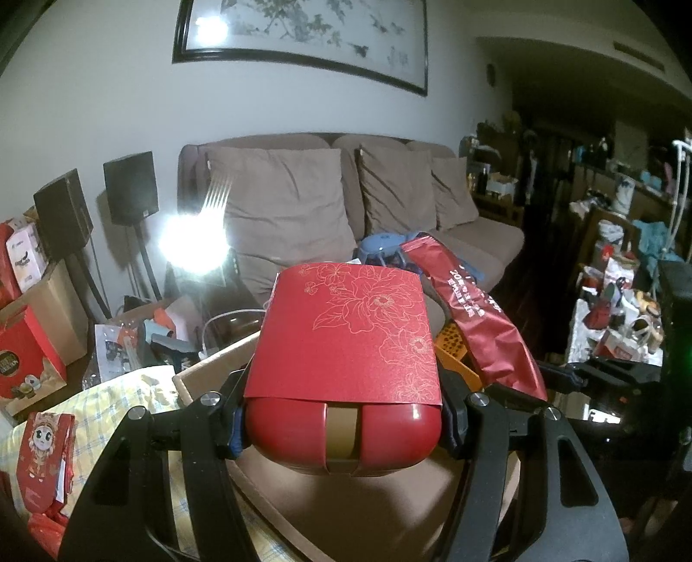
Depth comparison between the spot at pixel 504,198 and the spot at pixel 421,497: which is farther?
the spot at pixel 504,198

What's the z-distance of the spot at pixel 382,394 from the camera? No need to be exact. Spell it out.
seven centimetres

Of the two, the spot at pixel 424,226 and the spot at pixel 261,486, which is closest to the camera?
the spot at pixel 261,486

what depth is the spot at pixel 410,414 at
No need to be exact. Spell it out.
seven centimetres

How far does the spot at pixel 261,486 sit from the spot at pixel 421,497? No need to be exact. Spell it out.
twenty centimetres

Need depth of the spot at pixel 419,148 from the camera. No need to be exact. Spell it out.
one hundred forty-six centimetres

